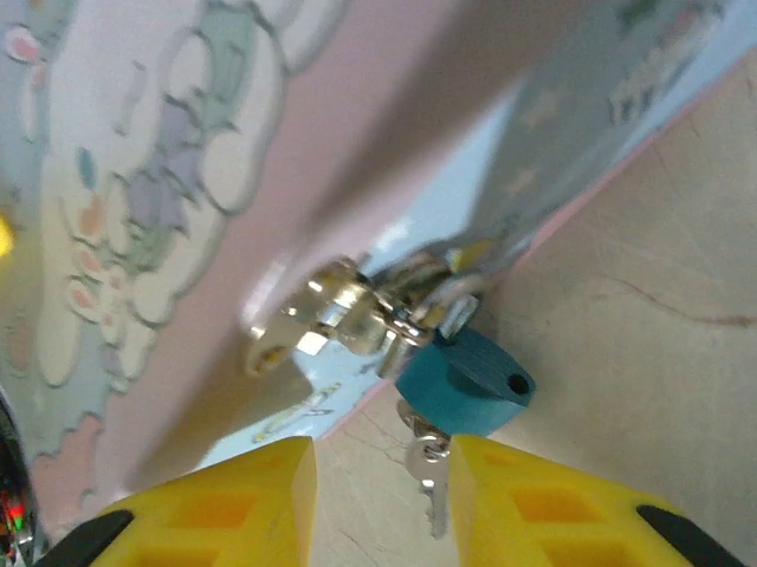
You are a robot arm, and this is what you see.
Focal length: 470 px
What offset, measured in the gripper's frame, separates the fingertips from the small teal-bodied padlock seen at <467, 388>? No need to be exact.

Right by 18 mm, up by 13 mm and forward by 7 mm

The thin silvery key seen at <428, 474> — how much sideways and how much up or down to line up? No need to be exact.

Right by 13 mm and down by 28 mm

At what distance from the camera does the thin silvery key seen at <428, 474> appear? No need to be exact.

124 mm

